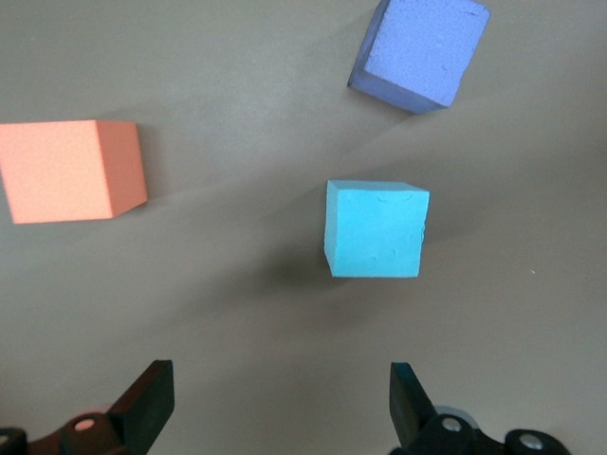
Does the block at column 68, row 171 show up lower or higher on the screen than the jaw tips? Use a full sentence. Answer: The block at column 68, row 171 is higher in the image.
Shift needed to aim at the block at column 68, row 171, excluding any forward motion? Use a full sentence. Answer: Aligning the claw with the block at column 68, row 171 in the end effector's frame takes 13.1 cm to the left and 9.3 cm up.
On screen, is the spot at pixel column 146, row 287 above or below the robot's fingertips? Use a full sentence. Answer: In the 2D image, the spot at pixel column 146, row 287 is above the robot's fingertips.
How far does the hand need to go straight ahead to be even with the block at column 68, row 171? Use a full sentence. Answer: Looking down the gripper's axis, the fingertips are behind the block at column 68, row 171 by 6.1 cm.
